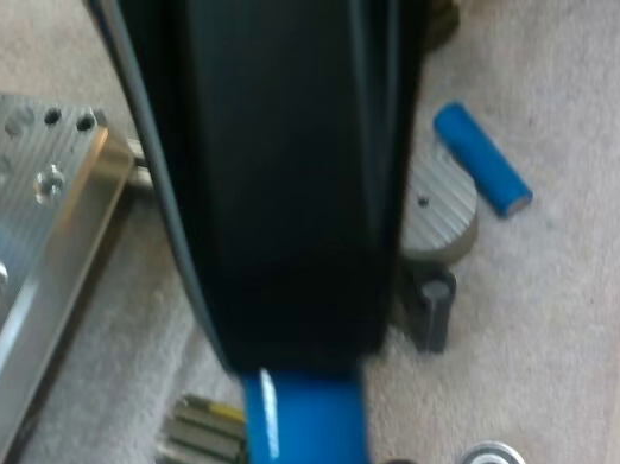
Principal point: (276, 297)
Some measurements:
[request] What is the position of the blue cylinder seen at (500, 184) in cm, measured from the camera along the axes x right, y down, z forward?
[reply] (10.6, -5.4, 34.3)
